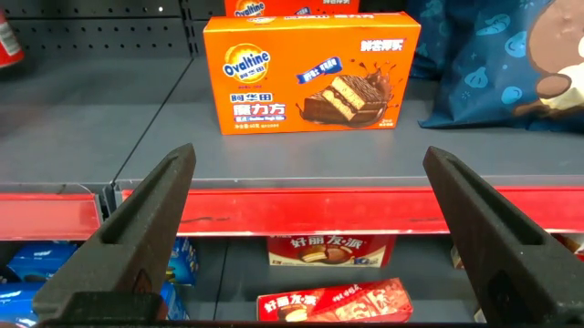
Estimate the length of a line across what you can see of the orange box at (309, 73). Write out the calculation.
Real size ≈ 17.9 cm
Edge pixels: (210, 76), (409, 71)
Apparent size = √((409 - 210)² + (76 - 71)²) = 199 px
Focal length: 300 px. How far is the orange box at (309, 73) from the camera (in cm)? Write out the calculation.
Distance from the camera = focal length × real size / apparent size = 300 × 17.9 / 199 = 27.0 cm
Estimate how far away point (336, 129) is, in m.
0.306
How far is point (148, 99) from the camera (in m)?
0.371
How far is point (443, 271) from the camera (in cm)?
64.0
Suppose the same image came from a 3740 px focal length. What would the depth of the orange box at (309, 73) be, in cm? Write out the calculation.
Distance from the camera = focal length × real size / apparent size = 3740 × 17.9 / 199 = 336.4 cm
